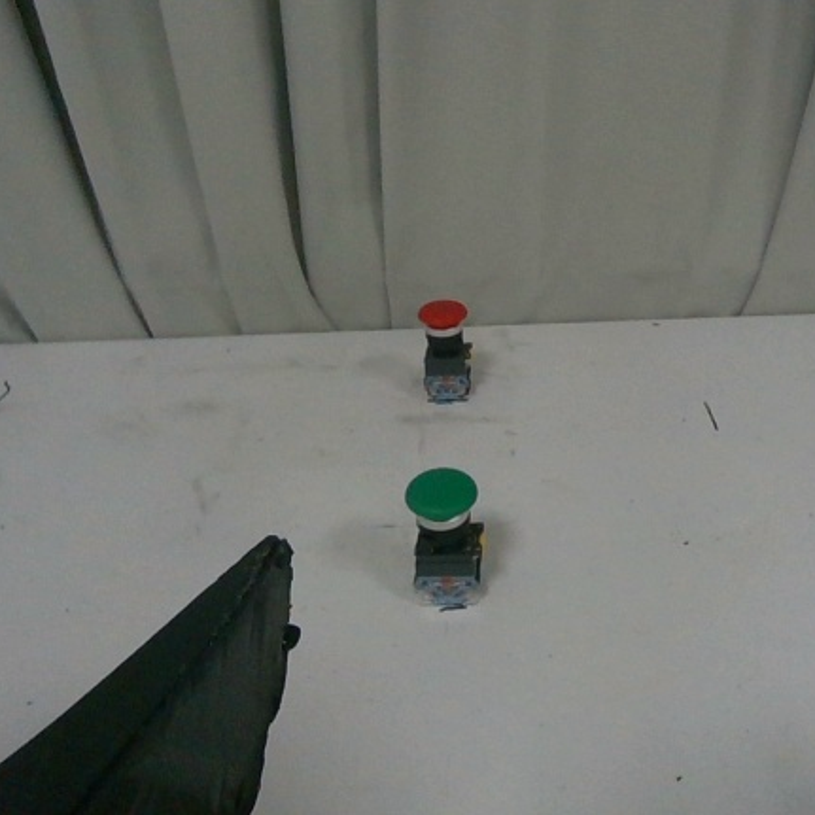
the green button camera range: 393mm.
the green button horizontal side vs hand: Left.
